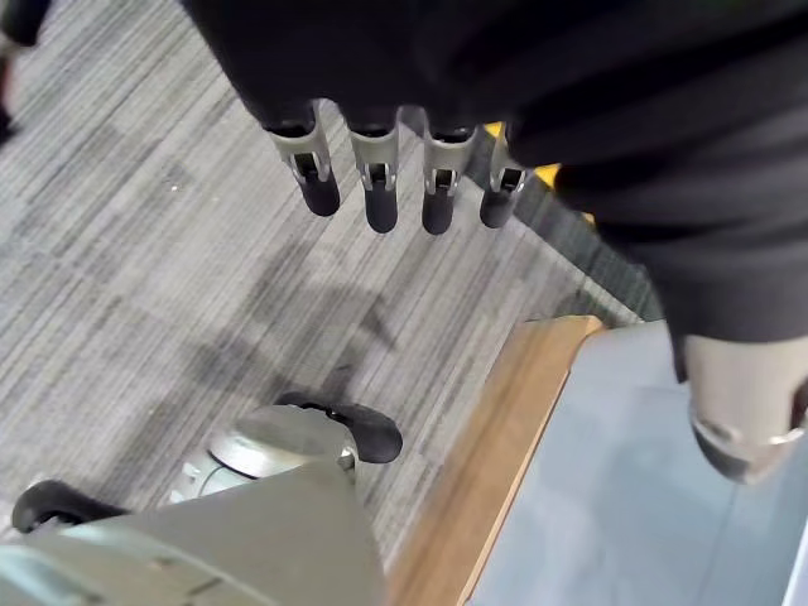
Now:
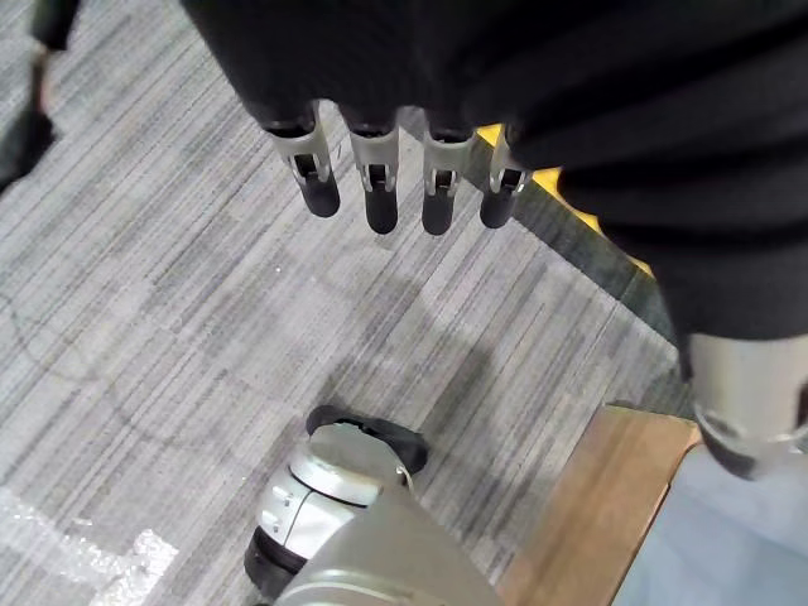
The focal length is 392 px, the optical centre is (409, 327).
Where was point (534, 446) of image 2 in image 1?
[456, 365]
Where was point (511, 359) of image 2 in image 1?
[432, 282]
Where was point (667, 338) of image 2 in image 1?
[573, 262]
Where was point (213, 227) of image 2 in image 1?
[96, 141]
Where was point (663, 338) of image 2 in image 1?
[569, 262]
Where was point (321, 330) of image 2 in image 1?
[228, 254]
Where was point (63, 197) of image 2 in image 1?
out of view
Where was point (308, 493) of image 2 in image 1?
moved
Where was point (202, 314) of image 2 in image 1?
[88, 237]
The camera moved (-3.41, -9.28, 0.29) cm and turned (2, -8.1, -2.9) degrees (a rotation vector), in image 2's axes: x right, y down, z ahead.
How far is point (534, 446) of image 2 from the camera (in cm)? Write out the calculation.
In image 1: (456, 365)
Lens distortion: small
Without the rotation = (456, 365) rotated by (-2, 8.1, 2.9) degrees = (511, 384)
Parallax in y = 384 - 446 = -62 px
Pixels from centre = 384 - 327 = 57 px
Depth = (focal length * move down - pixels from centre * move ahead) / parallax = (392 * (-9.28) - 57 * 0.29) / (-62) = (-3637.76 - 16.53) / (-62) = -3654.29 / (-62) = 58.9 cm
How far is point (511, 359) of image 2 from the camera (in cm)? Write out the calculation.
In image 1: (432, 282)
Lens distortion: small
Without the rotation = (432, 282) rotated by (-2, 8.1, 2.9) degrees = (490, 298)
Parallax in y = 298 - 359 = -61 px
Pixels from centre = 298 - 327 = -29 px
Depth = (focal length * move down - pixels from centre * move ahead) / parallax = (392 * (-9.28) - (-29) * 0.29) / (-61) = (-3637.76 - (-8.41)) / (-61) = -3629.35 / (-61) = 59.5 cm
